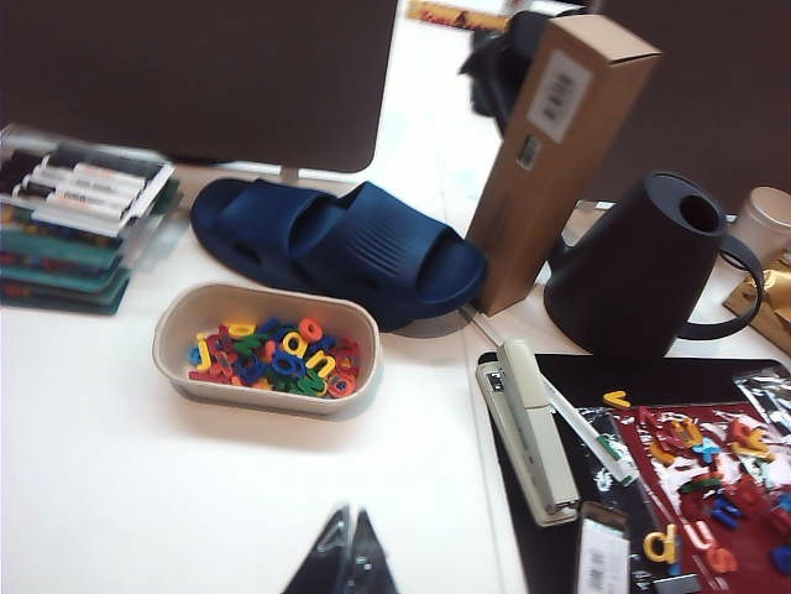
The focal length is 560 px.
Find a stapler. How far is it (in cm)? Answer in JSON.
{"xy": [509, 378], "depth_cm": 51.0}
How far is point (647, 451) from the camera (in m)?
0.526
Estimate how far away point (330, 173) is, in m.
0.746
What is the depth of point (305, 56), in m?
0.599
